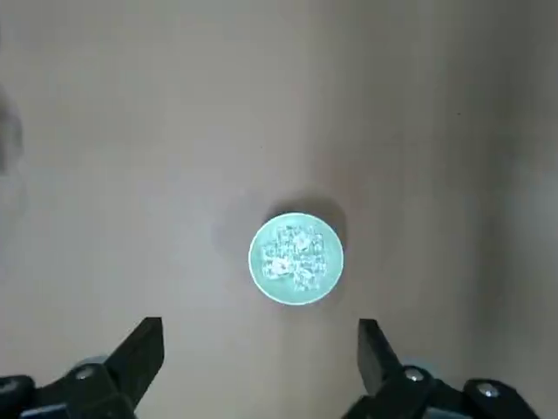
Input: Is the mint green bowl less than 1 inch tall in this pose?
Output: no
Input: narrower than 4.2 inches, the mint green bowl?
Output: no
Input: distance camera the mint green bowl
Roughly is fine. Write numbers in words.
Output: twenty inches
